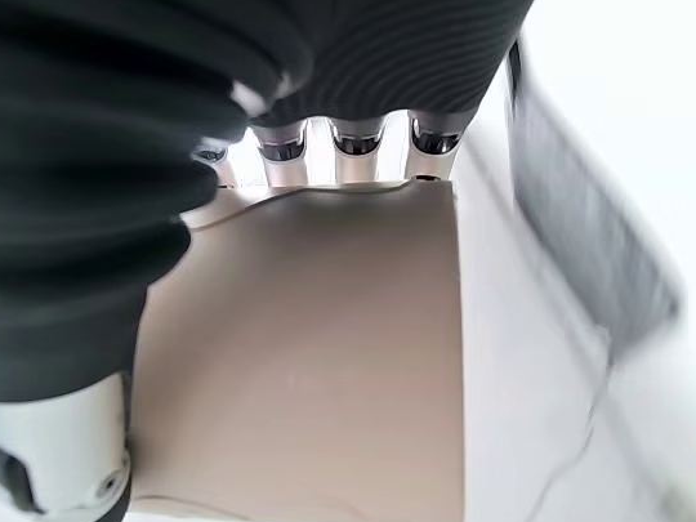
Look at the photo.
Where along the depth axis is point (x=581, y=416), counting from the camera?
A) 30 centimetres
B) 302 centimetres
C) 141 centimetres
D) 65 centimetres
D)

In this image, is point (x=525, y=415) over 100 centimetres away from the camera?
A) Yes
B) No
B)

Can you see whether point (x=574, y=325) or point (x=364, y=196) is farther from the camera?
A) point (x=574, y=325)
B) point (x=364, y=196)
A)

Give an estimate of the distance between point (x=504, y=246) and point (x=525, y=415).
A) 50 centimetres
B) 88 centimetres
C) 29 centimetres
C)

Tell which is farther away: point (x=423, y=307) or point (x=504, y=246).
A) point (x=504, y=246)
B) point (x=423, y=307)
A)

Distance of point (x=212, y=352) from camera < 5 centimetres?
A) No
B) Yes
A)

